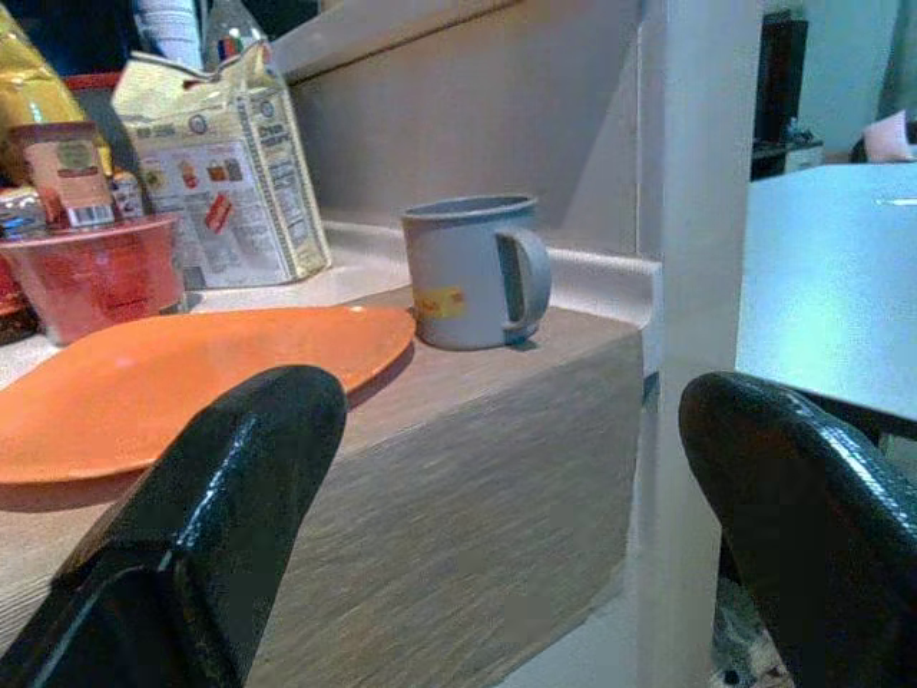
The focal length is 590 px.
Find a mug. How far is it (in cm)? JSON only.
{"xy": [479, 264], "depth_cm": 31.2}
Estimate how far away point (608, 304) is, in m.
0.37
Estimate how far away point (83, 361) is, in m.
0.35
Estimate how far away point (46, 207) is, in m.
0.43
